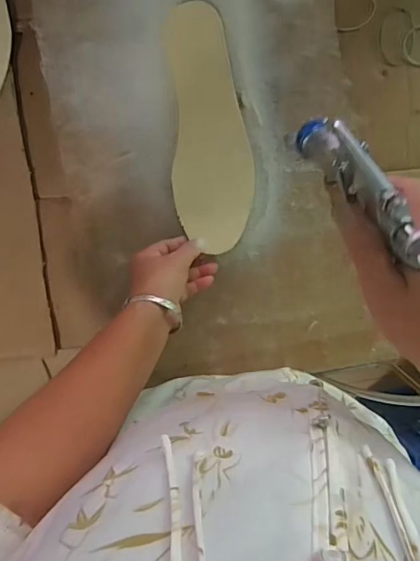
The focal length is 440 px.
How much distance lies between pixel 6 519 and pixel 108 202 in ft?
1.147

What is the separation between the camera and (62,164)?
0.533m

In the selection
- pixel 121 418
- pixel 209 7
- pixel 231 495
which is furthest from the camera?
pixel 209 7

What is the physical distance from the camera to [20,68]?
52.5 cm

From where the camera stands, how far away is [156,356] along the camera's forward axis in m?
0.428

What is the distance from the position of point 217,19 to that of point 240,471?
1.598ft

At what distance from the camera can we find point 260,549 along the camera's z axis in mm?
208

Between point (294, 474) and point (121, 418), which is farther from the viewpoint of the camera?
point (121, 418)

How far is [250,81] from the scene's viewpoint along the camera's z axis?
527 millimetres

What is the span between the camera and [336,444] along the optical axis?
0.262 meters

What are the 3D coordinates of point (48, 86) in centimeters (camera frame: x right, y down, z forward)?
(-18.8, -22.6, 52.4)

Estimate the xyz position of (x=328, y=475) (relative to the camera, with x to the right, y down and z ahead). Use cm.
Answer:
(6.5, 10.7, 24.1)

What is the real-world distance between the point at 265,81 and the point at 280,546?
19.09 inches

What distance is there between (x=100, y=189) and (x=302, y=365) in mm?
334

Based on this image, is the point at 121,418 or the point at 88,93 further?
the point at 88,93

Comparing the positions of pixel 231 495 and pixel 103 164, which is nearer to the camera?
pixel 231 495

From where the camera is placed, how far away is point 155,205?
538mm

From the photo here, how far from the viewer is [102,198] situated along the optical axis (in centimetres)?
53.7

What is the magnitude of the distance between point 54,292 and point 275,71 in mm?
377

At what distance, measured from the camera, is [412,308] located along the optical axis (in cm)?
25.9

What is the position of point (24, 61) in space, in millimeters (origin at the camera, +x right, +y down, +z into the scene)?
(-214, -254, 523)

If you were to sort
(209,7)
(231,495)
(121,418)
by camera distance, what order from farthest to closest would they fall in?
1. (209,7)
2. (121,418)
3. (231,495)

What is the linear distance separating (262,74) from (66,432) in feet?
1.450
